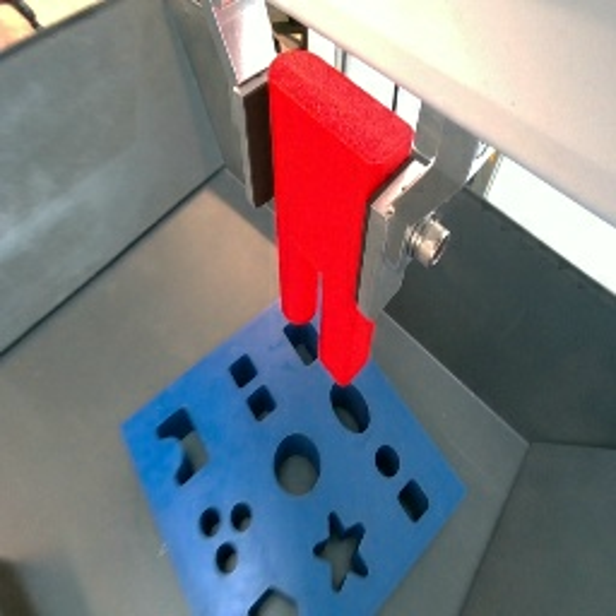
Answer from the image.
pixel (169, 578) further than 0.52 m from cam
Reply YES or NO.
NO
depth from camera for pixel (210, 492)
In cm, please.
Around 32.7 cm.
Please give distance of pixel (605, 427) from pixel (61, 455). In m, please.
Somewhere around 0.532 m.
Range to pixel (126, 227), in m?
Its depth is about 0.500 m.
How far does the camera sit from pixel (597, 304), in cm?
The depth is 30.8 cm.
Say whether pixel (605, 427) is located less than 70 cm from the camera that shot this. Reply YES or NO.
YES
